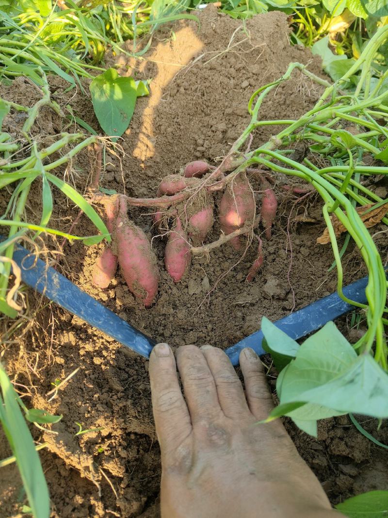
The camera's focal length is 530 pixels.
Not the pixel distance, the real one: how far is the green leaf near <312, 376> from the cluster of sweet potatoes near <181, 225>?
24.9 centimetres
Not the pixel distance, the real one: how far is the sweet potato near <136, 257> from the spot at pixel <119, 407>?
15.6 centimetres
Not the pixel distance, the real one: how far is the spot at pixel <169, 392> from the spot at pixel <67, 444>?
11.0 centimetres
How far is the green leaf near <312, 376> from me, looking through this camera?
42.0 centimetres
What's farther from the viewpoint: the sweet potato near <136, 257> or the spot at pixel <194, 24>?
The spot at pixel <194, 24>
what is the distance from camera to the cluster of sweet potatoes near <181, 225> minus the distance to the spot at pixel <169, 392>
9.6 centimetres
